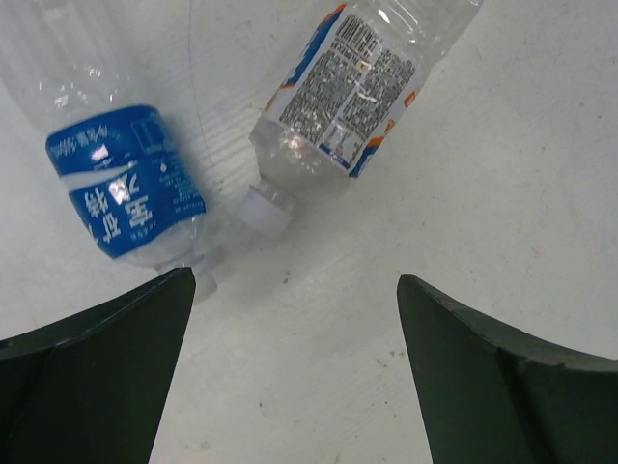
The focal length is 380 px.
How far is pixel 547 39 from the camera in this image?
265mm

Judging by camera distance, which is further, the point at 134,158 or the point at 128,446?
the point at 134,158

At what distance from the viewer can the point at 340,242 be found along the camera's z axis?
271mm

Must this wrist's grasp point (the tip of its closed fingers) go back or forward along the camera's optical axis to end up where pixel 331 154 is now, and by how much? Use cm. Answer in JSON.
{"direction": "forward", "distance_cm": 4.6}

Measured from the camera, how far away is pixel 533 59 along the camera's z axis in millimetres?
266

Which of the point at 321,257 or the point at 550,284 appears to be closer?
the point at 321,257

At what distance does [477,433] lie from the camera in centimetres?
8.1

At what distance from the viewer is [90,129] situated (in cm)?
18.2

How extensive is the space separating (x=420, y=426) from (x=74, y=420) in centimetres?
29.1

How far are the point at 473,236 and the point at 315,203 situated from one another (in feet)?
0.401

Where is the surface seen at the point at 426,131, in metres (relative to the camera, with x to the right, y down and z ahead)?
(0.084, -0.073, 0.266)

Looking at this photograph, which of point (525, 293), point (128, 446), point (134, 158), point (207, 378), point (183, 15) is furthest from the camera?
point (525, 293)

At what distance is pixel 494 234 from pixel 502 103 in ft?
0.310

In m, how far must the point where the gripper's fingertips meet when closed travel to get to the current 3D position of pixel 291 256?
0.119

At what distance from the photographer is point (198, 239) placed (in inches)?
9.19

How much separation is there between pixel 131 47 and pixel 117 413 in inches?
8.80

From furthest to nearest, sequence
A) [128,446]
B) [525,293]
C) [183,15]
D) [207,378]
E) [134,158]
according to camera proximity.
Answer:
1. [525,293]
2. [207,378]
3. [183,15]
4. [134,158]
5. [128,446]

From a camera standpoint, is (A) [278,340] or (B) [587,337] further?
(B) [587,337]

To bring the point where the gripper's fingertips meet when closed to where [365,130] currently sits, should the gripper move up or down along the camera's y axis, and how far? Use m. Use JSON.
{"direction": "up", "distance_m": 0.072}

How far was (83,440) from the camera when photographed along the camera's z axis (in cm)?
8.0

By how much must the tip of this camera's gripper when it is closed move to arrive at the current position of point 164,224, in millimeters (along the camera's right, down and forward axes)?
(-71, -23, 52)

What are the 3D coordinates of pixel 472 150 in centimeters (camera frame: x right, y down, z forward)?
(11.9, -6.2, 27.2)

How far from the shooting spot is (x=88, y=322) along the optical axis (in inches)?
3.56

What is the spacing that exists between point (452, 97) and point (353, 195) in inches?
3.83

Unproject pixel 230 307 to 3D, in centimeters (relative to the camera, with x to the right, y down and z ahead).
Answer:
(-5.4, 5.1, 26.9)

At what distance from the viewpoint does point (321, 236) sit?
10.58 inches

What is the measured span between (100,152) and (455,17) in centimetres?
23.9
